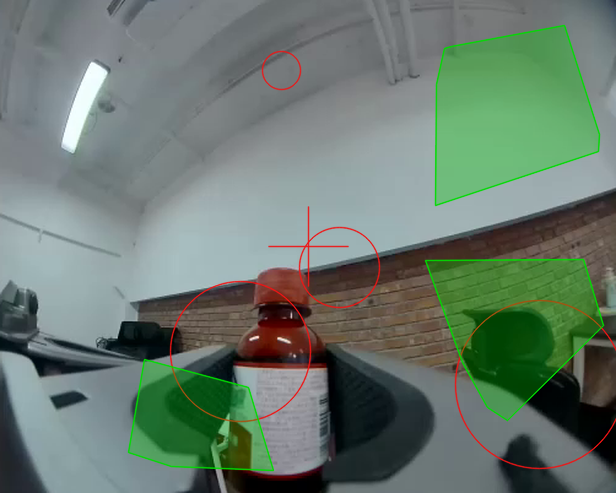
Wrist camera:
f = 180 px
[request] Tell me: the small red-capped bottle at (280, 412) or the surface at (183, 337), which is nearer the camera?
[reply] The small red-capped bottle at (280, 412), by the look of it.
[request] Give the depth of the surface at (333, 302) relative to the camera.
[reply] About 1.06 meters.
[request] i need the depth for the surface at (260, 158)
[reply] Roughly 1.51 meters from the viewpoint.
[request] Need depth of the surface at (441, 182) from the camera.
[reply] The camera is 0.89 meters from the surface at (441, 182).
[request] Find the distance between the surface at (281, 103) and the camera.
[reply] 1.64 meters, roughly.
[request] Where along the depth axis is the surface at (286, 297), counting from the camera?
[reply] Looks like 0.10 meters.
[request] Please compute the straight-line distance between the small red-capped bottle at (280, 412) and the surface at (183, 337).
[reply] Roughly 1.99 meters.
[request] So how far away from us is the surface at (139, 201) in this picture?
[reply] It's roughly 2.42 meters from the lens.
